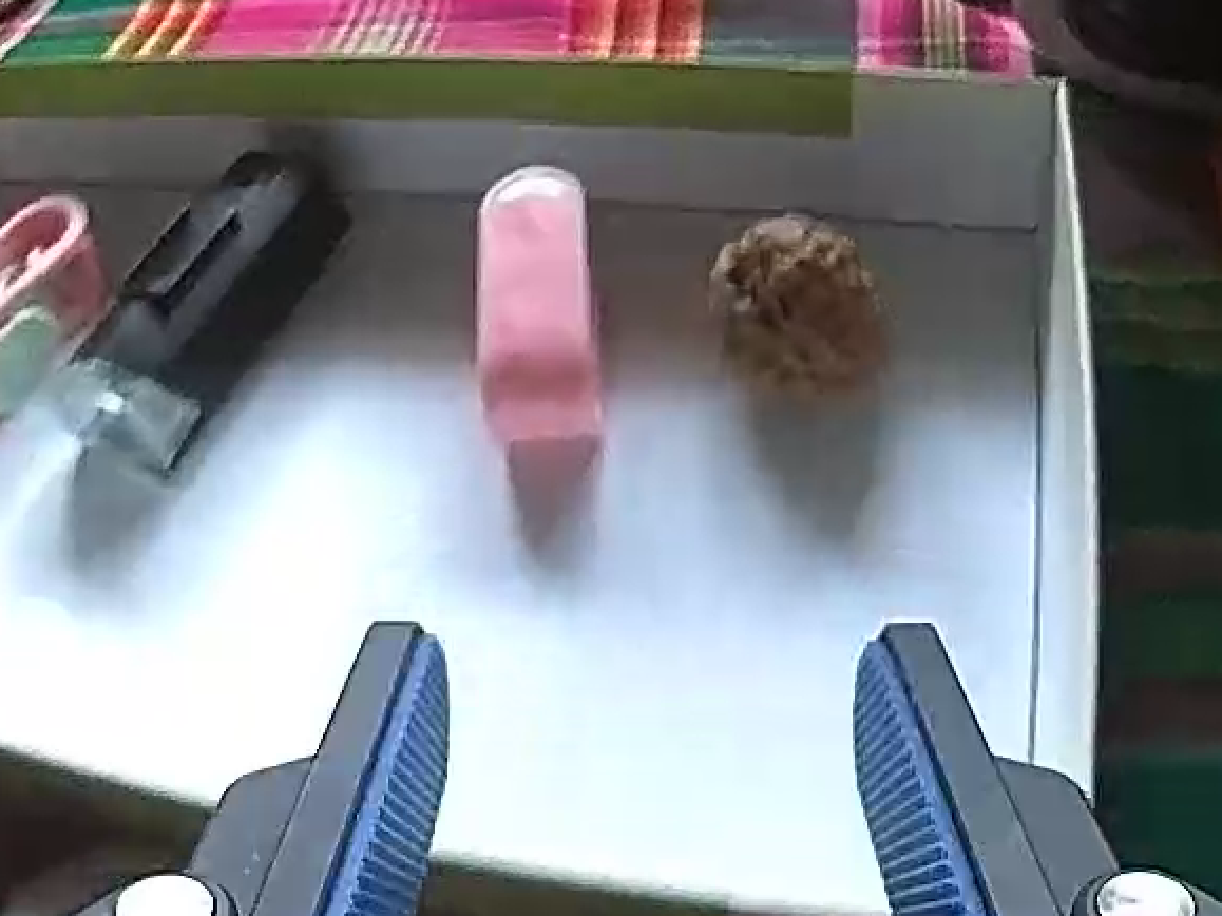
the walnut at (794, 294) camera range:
20 cm
